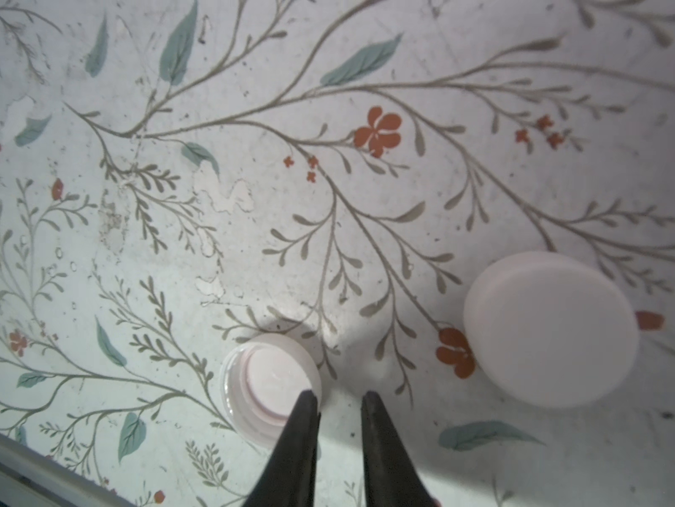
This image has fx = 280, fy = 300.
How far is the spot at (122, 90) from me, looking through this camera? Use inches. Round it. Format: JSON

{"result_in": 5}

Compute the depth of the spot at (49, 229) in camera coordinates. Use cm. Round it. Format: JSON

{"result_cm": 15}

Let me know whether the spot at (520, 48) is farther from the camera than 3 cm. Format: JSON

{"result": true}

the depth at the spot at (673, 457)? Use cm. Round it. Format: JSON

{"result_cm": 8}

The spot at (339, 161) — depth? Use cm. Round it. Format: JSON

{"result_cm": 10}

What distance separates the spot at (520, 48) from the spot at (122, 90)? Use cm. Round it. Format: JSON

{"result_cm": 15}

